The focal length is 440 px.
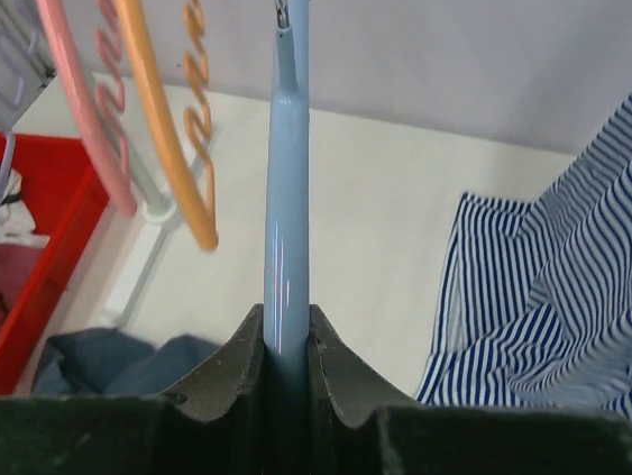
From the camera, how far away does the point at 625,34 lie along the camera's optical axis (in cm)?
52.1

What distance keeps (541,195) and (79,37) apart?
83.4 centimetres

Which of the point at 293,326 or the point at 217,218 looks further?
the point at 217,218

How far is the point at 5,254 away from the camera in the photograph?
553mm

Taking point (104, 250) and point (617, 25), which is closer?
point (617, 25)

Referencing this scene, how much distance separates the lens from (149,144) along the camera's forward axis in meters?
0.748

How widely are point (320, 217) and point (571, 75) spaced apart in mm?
375

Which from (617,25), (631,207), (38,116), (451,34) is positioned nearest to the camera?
(631,207)

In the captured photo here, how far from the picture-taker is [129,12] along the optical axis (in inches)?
7.15

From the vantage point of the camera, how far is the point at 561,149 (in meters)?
0.677

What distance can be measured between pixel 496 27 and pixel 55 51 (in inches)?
20.79

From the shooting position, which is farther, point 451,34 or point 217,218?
point 217,218

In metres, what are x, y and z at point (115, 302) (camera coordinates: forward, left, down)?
(0.575, 0.269, 0.087)

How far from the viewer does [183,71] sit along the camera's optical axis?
0.799 metres

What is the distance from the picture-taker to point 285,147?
4.92 inches

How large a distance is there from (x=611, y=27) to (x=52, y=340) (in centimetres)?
78.7

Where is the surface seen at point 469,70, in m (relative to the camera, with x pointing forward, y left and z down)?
(0.618, -0.211, -0.230)

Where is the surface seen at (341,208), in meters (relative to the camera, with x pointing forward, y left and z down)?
(0.650, -0.037, -0.042)

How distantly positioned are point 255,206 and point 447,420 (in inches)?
25.31

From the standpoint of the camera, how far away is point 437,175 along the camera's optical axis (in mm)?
668

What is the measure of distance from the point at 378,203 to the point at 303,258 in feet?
1.791

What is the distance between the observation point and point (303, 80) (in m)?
0.135

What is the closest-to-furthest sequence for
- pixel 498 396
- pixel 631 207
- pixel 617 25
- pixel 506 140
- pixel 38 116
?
pixel 631 207 → pixel 498 396 → pixel 617 25 → pixel 506 140 → pixel 38 116
